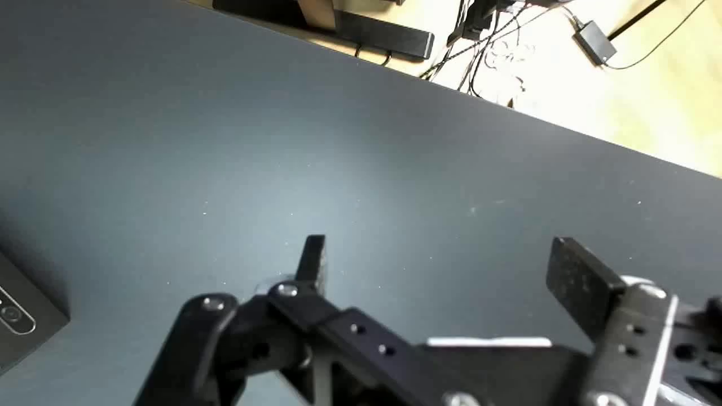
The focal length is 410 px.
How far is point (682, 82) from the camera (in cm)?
137.6
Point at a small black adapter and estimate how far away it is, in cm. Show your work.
Pixel: (598, 47)
Edges: (581, 27), (607, 59)
Size in pixels = √((607 - 581)² + (59 - 27)²) = 41 px
Physical size ≈ 13.3 cm
Distance from the camera = focal length × physical size / size in pixels = 410 × 13.3 / 41 = 133.0 cm
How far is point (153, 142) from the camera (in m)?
0.463
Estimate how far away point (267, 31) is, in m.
0.450
